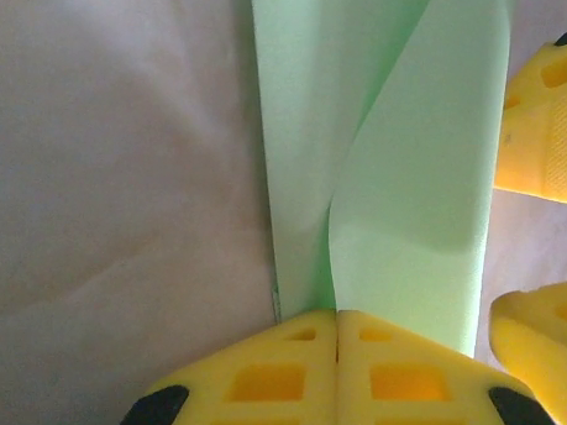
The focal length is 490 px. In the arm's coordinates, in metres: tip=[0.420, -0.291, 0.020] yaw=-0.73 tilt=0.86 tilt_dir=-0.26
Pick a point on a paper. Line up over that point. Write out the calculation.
Paper: at (383, 31)
Going straight down, the gripper lands at: (336, 336)
Gap right in the image: about 0.009 m
Gap up in the image: about 0.059 m
Image right, in the arm's axes = (cos(yaw), sin(yaw)) = (cos(-0.73), sin(-0.73)) = (0.745, -0.667)
Image up, in the arm's axes = (-sin(yaw), cos(yaw)) = (0.667, 0.745)
Move = gap right * image right + gap up * image up = 0.009 * (0.745, -0.667) + 0.059 * (0.667, 0.745) = (0.046, 0.038) m
Target = tip + move = (0.420, -0.291) + (0.046, 0.038) = (0.466, -0.253) m
Length of the move = sqrt(0.046^2 + 0.038^2) = 0.060 m
Lined up before moving (within 0.02 m)? 0.060 >= 0.02, so no
